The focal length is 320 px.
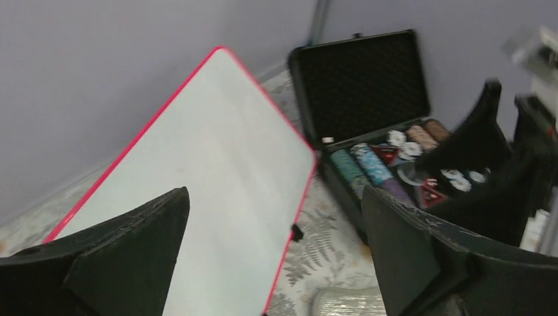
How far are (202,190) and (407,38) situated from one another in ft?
1.994

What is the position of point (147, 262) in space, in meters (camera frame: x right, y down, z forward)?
(-0.045, 0.036, 0.107)

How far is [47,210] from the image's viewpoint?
21.50 inches

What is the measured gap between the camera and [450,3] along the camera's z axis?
677 mm

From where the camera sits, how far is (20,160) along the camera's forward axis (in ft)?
1.623

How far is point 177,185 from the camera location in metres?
0.414

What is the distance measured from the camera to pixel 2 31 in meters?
0.382

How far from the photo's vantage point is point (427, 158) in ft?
1.198

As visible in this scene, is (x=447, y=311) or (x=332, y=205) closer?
(x=447, y=311)

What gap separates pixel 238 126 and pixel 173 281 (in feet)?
0.831

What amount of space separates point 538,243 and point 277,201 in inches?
21.49

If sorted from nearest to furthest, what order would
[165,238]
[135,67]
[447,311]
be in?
[447,311] < [165,238] < [135,67]

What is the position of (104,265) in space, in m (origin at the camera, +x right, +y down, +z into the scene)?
(-0.045, 0.028, 0.080)

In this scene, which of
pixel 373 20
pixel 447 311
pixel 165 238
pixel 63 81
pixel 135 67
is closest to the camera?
pixel 447 311

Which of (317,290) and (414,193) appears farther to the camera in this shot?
(414,193)

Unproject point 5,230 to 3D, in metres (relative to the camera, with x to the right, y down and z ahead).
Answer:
(-0.455, 0.121, 0.516)

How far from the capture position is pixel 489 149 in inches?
13.25

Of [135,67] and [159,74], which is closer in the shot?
[135,67]

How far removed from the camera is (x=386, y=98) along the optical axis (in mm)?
726

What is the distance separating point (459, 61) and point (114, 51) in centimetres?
72.4

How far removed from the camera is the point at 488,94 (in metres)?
0.312

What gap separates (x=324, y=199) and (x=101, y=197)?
413mm

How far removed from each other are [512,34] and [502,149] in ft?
1.541
